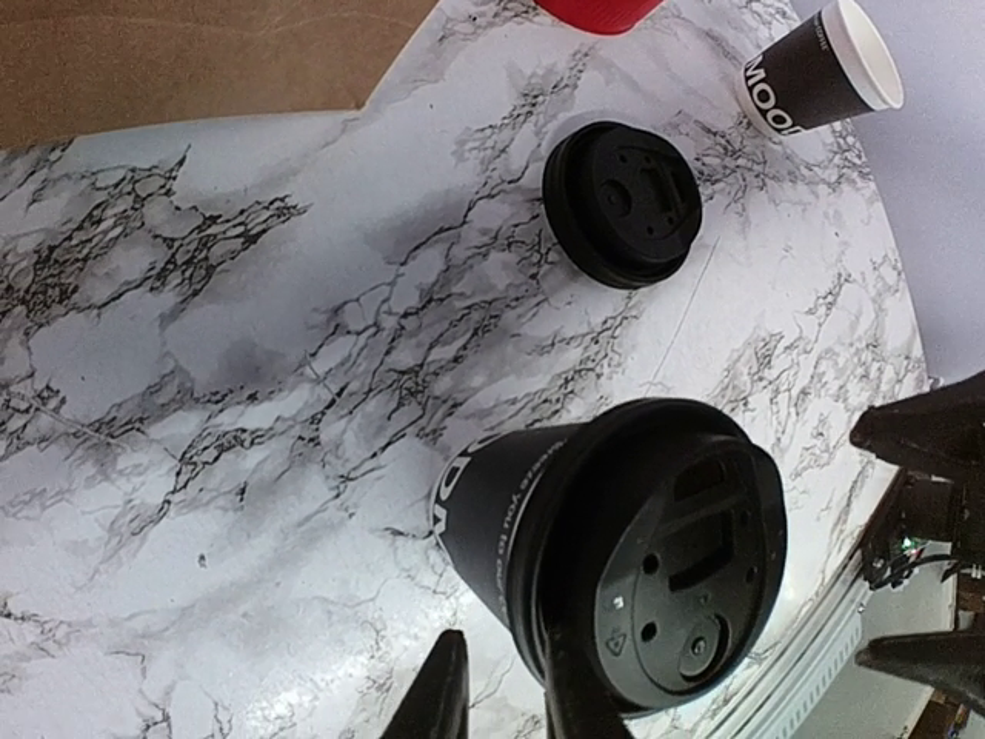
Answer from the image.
Query: From the spot where the gripper fingertips meet, where is the marble? I want three numbers in centimetres, along the camera axes x right, y down, z forward.
Result: (-9.2, -7.7, 9.1)
Query: Express the location of the black lid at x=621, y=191 relative to the camera as a 3D vector in centimetres, with the axes being x right, y down, z forward.
Result: (5.8, -9.1, 23.6)
